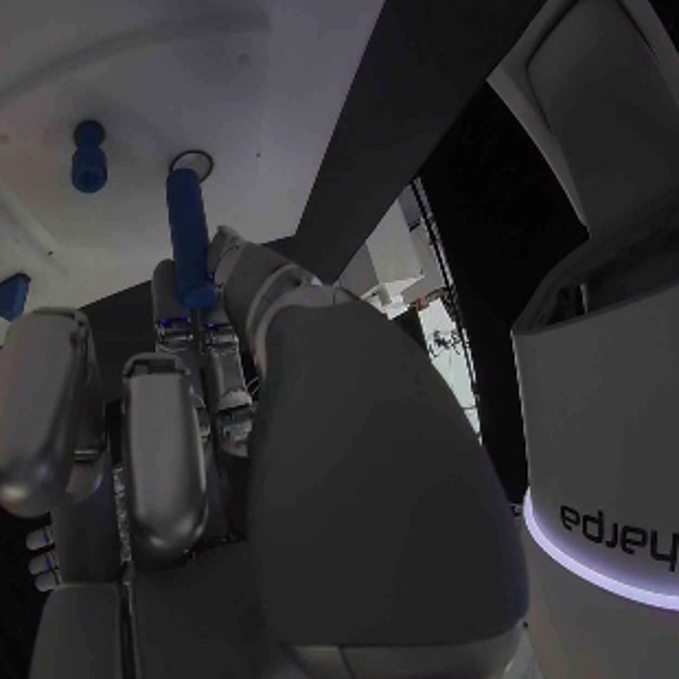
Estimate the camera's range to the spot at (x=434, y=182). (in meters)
1.23 meters

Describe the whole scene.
A grey robotic hand is reaching toward blue objects on a pale surface, with its fingers around one of them. To the right is a large grey robot body with a glowing light strip and dark lettering, seen upside down. The background is mostly dark, with a brighter area visible in the gap between the surface and the robot.

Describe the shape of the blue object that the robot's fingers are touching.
It is a long, slim cylinder.

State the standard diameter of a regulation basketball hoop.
18 inches (about 46 cm)

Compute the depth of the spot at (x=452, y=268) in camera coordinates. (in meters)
1.24 meters

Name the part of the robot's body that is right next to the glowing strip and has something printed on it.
The grey panel with dark lettering

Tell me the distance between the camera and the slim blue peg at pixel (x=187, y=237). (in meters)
0.11 meters

